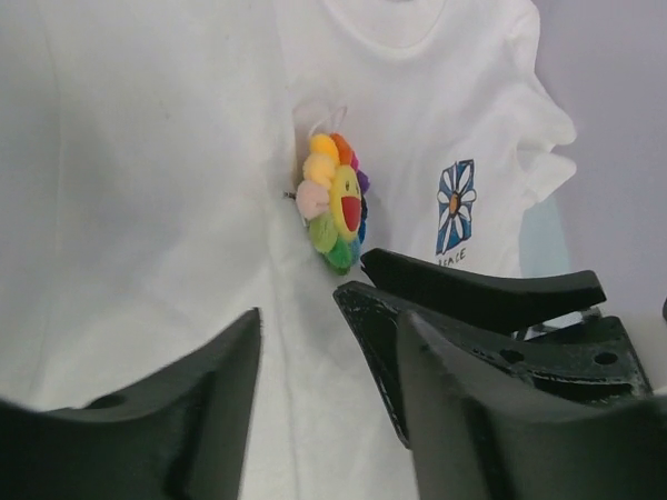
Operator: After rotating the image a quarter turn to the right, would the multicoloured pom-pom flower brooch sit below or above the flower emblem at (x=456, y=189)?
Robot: above
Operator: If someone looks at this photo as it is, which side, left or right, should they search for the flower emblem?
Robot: right
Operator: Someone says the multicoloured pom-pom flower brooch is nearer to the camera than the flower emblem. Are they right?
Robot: yes
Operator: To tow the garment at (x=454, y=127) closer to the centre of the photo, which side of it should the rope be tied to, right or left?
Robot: left
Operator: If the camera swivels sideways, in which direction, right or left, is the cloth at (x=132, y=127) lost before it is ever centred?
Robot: right
